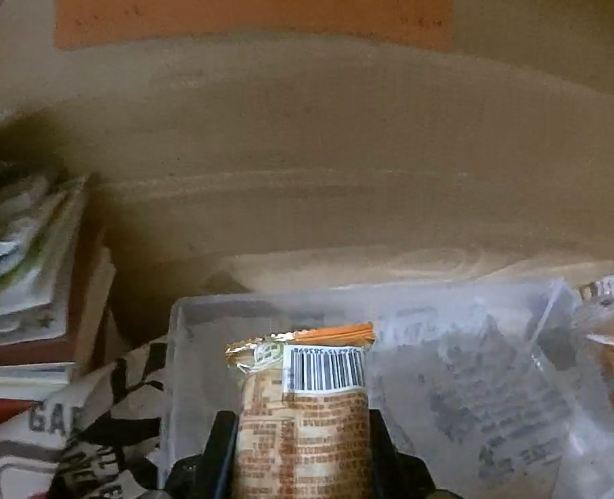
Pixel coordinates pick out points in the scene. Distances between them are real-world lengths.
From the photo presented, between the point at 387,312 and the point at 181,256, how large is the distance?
153mm

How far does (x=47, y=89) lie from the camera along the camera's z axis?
6.84 inches

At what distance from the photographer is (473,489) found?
194mm

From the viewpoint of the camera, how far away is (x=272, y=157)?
0.23m

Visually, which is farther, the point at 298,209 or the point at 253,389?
the point at 298,209

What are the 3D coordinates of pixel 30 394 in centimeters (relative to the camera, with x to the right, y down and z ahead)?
(-11.6, 5.6, 13.8)

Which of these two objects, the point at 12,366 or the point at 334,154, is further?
the point at 334,154

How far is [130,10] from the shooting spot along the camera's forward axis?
16.6cm

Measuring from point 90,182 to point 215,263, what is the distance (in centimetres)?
9.3

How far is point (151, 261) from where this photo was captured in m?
0.25

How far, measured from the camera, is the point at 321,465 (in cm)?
9.1

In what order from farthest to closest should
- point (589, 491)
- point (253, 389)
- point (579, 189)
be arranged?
point (579, 189), point (589, 491), point (253, 389)

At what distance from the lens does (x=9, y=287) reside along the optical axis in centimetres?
11.7

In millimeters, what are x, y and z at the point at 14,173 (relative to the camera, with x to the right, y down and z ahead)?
(-149, -46, 174)

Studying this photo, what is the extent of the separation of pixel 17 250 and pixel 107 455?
0.377ft

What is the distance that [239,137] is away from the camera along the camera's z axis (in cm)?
21.8

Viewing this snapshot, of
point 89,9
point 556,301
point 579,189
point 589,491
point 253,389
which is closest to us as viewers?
point 253,389

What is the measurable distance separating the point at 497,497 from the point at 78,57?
0.33m

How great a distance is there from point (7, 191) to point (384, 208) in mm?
218

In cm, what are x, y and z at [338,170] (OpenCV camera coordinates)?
(1.9, -4.7, 24.2)

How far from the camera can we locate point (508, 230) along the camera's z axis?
296 mm

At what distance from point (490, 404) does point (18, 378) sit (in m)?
0.28
